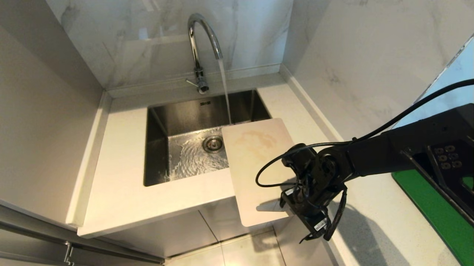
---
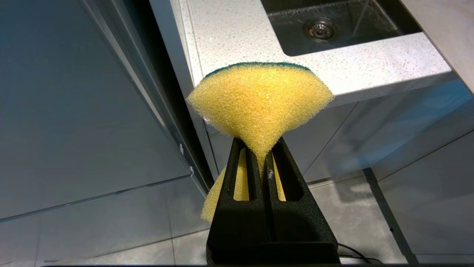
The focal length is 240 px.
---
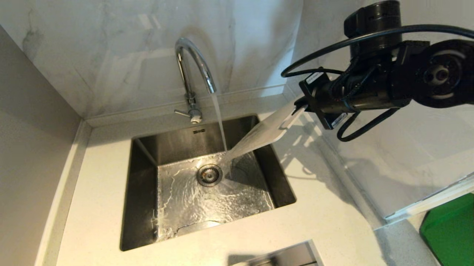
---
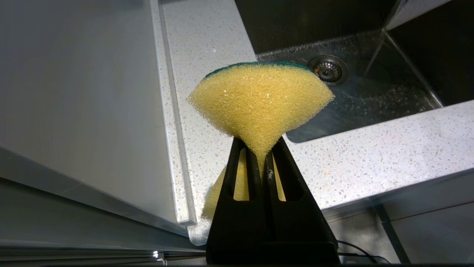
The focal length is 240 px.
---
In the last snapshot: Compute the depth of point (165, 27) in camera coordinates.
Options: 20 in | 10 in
20 in

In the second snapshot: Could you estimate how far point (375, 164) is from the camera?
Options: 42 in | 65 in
42 in

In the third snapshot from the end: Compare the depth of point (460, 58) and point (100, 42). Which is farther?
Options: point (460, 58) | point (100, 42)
point (460, 58)

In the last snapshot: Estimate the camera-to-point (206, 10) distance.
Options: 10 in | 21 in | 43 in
21 in

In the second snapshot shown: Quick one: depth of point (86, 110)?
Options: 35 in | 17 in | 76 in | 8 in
8 in

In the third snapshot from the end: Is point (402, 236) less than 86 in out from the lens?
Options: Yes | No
Yes

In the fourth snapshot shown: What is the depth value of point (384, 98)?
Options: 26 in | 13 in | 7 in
26 in

